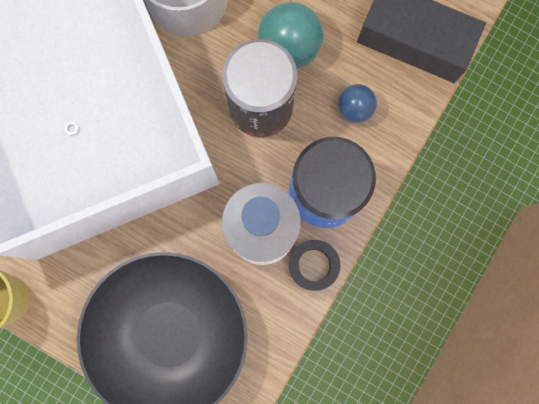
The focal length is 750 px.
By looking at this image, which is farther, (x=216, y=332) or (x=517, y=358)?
(x=517, y=358)

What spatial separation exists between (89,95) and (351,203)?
305 mm

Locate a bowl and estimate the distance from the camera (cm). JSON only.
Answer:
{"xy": [162, 332], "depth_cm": 74.9}

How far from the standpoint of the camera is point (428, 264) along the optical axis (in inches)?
67.03

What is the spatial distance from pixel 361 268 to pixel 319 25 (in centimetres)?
103.1

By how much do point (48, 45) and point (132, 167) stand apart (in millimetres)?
158

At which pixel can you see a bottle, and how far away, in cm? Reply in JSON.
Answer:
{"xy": [261, 223], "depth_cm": 57.9}

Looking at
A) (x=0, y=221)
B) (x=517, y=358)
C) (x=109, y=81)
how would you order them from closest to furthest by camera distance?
(x=0, y=221)
(x=109, y=81)
(x=517, y=358)

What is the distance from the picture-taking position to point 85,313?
71.0cm

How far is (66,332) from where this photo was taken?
2.471 feet

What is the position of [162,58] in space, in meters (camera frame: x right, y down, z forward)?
(-0.095, -0.126, 0.661)

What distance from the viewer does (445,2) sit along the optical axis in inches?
31.18

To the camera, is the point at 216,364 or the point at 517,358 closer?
the point at 216,364

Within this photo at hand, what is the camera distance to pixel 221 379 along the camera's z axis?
0.724 m

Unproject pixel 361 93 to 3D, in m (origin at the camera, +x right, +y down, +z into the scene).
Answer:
(0.091, -0.108, 0.741)

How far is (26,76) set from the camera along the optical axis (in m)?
0.779

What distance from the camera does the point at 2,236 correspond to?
0.658 metres

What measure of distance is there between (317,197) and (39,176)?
0.980 ft

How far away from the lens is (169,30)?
0.779 metres
